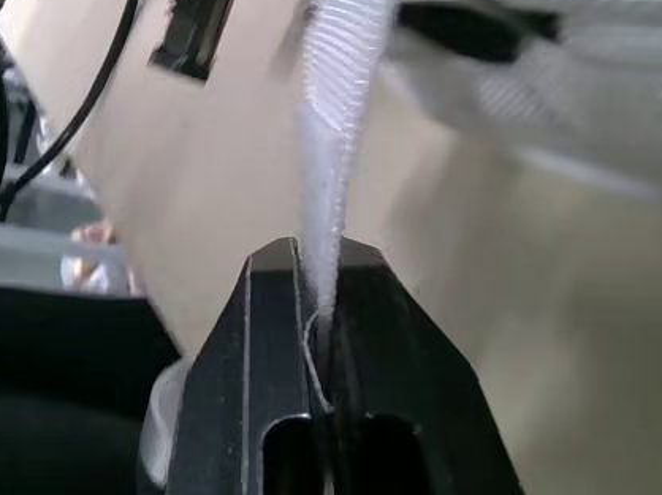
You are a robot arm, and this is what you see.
distance the spot at pixel (276, 40) and the spot at pixel (192, 181)
(in cm) Return JSON.
=> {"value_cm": 5.6}
distance the spot at pixel (314, 84) and the spot at pixel (168, 255)
(in cm) Return JSON.
=> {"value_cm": 15.1}
distance the spot at pixel (639, 83) and the spot at pixel (616, 29)
(in cm) Return JSON.
=> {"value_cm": 0.7}
From where this photo was taken, how far away is the spot at pixel (192, 181) (cm)? Return JSON.
=> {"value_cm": 20.9}
I'd like the distance from the camera to the spot at pixel (616, 29). (in cm) Return JSON.
=> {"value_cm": 6.5}
Which one is closer up, the spot at pixel (276, 40) or the spot at pixel (314, 84)? Return JSON.
=> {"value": "spot at pixel (314, 84)"}
What's the camera's distance to the spot at pixel (168, 255) (cm)? Return JSON.
=> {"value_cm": 21.3}
Report the depth value at the spot at pixel (608, 26). (in cm) Return JSON.
=> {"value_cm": 6.5}
